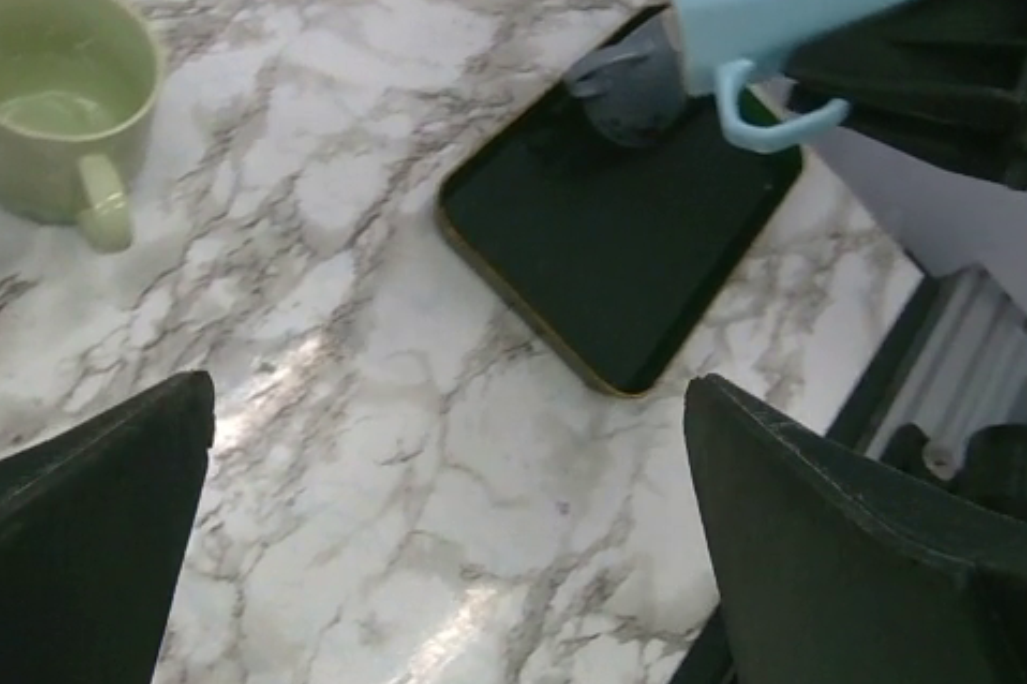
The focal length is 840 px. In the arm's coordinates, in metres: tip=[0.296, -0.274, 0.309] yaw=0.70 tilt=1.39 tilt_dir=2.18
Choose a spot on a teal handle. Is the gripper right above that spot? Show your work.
Teal handle: at (792, 131)
Where the gripper would land: (199, 603)
Error right in the picture ≈ 0.159 m
Error up in the picture ≈ 0.147 m
Picture right, in the arm's axes = (cos(yaw), sin(yaw)) = (cos(0.70), sin(0.70)) = (0.765, 0.644)
Picture up, in the arm's axes = (-sin(yaw), cos(yaw)) = (-0.644, 0.765)
Move = error right × picture right + error up × picture up = 0.159 × (0.765, 0.644) + 0.147 × (-0.644, 0.765) = (0.027, 0.215) m
Target = tip + move = (0.296, -0.274) + (0.027, 0.215) = (0.323, -0.059) m
Length of the move = √(0.027² + 0.215²) = 0.217 m
Lined up (within 0.02 m)? 0.217 ≥ 0.02, so no
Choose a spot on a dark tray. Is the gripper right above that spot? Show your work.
Dark tray: at (607, 243)
Where the gripper would land: (199, 603)
Error right in the picture ≈ 0.229 m
Error up in the picture ≈ 0.242 m
Picture right, in the arm's axes = (cos(yaw), sin(yaw)) = (cos(0.70), sin(0.70)) = (0.765, 0.644)
Picture up, in the arm's axes = (-sin(yaw), cos(yaw)) = (-0.644, 0.765)
Move = error right × picture right + error up × picture up = 0.229 × (0.765, 0.644) + 0.242 × (-0.644, 0.765) = (0.019, 0.333) m
Target = tip + move = (0.296, -0.274) + (0.019, 0.333) = (0.315, 0.059) m
Length of the move = √(0.019² + 0.333²) = 0.334 m
Lined up (within 0.02 m)? 0.334 ≥ 0.02, so no
